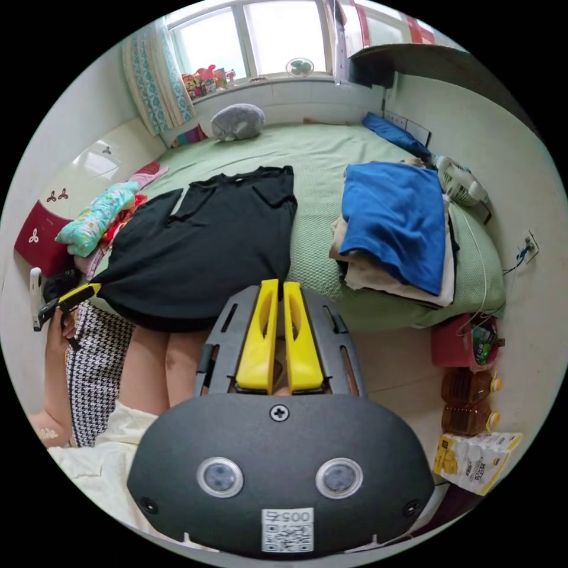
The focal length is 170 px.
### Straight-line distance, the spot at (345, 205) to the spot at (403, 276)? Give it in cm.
~15 centimetres.

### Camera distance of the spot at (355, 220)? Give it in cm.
~21 centimetres.

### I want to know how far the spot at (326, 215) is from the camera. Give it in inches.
~16 inches.

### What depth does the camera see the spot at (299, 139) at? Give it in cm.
~77 centimetres.

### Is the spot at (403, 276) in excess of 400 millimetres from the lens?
Nope.

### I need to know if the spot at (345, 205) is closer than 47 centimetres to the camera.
Yep.

